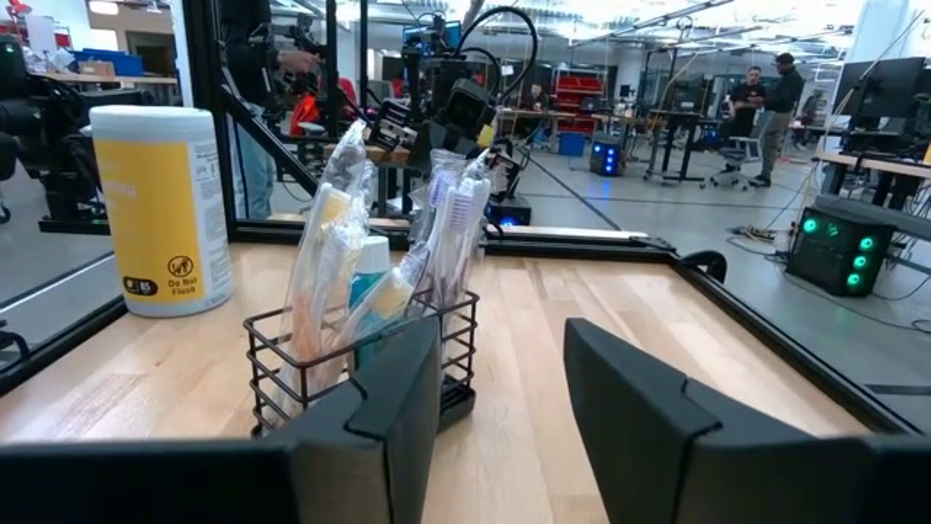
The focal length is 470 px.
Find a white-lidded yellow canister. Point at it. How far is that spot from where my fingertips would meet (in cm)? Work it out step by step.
Where the fingertips would meet: at (509, 339), depth ≈ 10.9 cm
White-lidded yellow canister: at (153, 140), depth ≈ 44.5 cm
Ahead = object depth - fingertip depth = 44.5 - 10.9 = 33.6 cm
Right of the fingertips ≈ -30.5 cm
Down from the fingertips ≈ -13.1 cm
Straight-line distance = √(ahead² + right² + down²) = √(33.6² + (-30.5)² + (-13.1)²) = 47.2 cm
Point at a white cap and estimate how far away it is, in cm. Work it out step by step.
Position in the image: (376, 255)
Opposite edges: (373, 236), (373, 272)
Apparent size = 272 - 236 = 36 px
True size ≈ 2.3 cm
Depth = focal length · true size / apparent size = 470 · 2.3 / 36 = 30.0 cm
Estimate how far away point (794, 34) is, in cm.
502.8
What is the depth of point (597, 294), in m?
0.63
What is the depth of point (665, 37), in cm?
542.8
